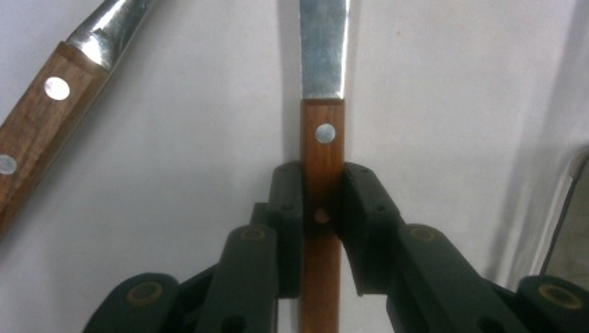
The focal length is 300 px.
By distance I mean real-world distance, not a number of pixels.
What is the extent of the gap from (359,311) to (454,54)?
109 millimetres

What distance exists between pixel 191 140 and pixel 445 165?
0.313 ft

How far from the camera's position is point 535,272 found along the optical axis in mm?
136

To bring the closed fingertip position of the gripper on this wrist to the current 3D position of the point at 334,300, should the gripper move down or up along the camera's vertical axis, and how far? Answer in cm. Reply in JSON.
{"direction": "down", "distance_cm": 3.4}

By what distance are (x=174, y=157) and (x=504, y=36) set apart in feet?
0.41

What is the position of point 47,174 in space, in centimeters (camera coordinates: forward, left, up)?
(9.7, 8.0, -0.2)

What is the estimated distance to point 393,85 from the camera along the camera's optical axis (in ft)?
0.35

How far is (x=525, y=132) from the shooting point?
119 mm

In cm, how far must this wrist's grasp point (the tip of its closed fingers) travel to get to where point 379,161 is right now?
2.6

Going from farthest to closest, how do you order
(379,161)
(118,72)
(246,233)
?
(379,161), (118,72), (246,233)

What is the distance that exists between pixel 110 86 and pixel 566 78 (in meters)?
0.16

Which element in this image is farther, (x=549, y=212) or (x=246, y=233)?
(x=549, y=212)

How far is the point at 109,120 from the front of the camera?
3.76 inches

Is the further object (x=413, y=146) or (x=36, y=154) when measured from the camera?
(x=413, y=146)

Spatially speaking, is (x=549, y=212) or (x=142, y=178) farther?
(x=549, y=212)

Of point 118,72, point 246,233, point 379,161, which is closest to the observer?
point 246,233

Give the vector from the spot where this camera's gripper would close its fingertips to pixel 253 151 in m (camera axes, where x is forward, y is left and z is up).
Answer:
(-0.007, 0.023, 0.014)

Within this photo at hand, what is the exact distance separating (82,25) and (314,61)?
64 mm

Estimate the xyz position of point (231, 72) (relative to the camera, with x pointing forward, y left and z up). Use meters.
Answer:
(0.097, 0.020, 0.031)

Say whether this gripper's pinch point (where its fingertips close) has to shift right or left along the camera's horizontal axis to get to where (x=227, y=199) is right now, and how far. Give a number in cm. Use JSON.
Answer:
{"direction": "left", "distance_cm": 3.3}

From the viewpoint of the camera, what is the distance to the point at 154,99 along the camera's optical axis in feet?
0.32

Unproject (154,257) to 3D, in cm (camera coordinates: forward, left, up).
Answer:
(11.1, 5.1, -3.3)

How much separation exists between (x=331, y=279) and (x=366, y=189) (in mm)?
33

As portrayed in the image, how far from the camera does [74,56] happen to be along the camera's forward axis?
8.0 centimetres

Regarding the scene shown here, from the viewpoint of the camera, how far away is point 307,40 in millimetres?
84

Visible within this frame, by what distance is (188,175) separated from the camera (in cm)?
10.4

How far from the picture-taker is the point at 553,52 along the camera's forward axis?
11.2 centimetres
